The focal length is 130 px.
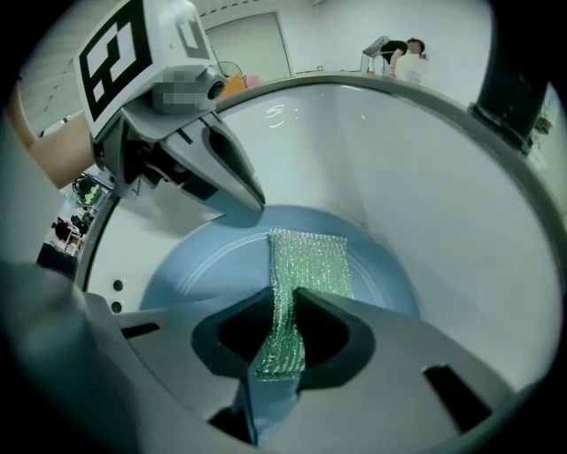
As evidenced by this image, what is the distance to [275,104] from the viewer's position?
15.5cm

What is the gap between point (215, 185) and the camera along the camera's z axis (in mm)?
104

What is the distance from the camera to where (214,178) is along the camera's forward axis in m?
0.100

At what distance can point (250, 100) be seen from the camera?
0.150m

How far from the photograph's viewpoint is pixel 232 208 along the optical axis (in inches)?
5.01

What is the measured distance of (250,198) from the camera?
0.129 metres

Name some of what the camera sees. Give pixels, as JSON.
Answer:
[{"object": "blue plate", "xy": [199, 265]}, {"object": "green scrubber", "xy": [310, 262]}]

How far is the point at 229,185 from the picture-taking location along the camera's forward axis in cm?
11.3
